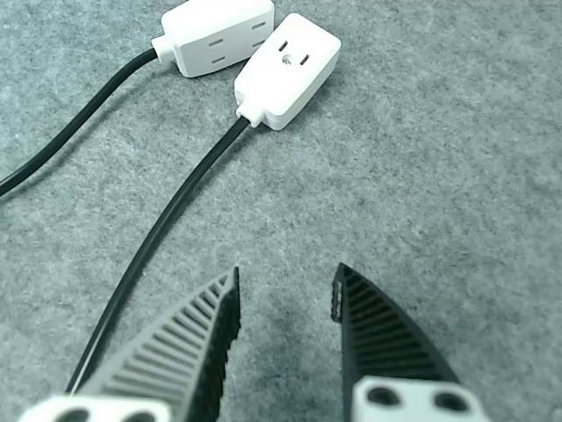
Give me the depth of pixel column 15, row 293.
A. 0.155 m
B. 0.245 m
A.
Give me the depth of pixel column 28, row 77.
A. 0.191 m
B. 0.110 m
A.
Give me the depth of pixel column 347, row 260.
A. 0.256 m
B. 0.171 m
B.
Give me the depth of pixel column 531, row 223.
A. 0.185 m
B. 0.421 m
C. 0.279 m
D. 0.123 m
A.
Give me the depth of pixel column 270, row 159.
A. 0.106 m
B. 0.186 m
B.
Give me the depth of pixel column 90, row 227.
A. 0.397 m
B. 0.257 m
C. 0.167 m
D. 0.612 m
C.
